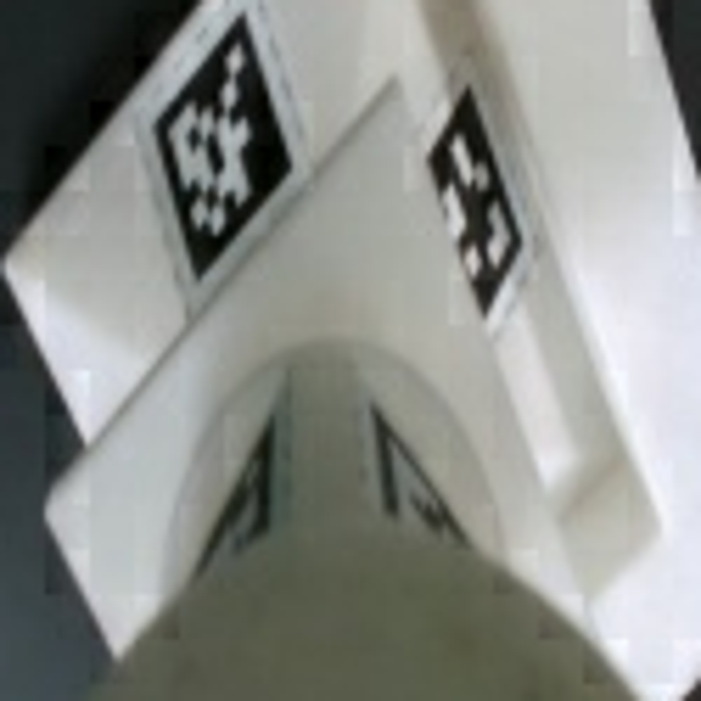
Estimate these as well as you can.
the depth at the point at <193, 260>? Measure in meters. 0.152 m.
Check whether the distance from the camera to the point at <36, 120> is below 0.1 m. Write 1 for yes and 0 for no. 0
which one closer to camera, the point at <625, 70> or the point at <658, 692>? The point at <625, 70>.
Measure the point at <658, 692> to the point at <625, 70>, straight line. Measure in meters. 0.067 m.
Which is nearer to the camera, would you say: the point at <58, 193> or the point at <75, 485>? The point at <75, 485>.
